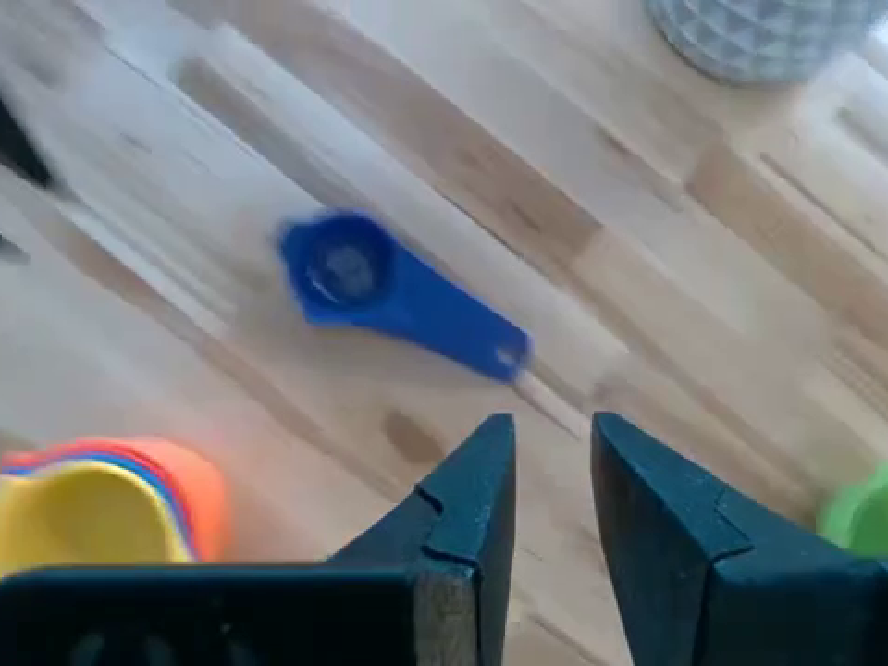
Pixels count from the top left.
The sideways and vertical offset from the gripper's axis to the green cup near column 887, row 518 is 0.192 m to the right and 0.146 m down.
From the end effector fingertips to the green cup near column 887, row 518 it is 0.292 m.
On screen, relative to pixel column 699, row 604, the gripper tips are higher.
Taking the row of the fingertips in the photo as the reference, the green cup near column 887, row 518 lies below it.
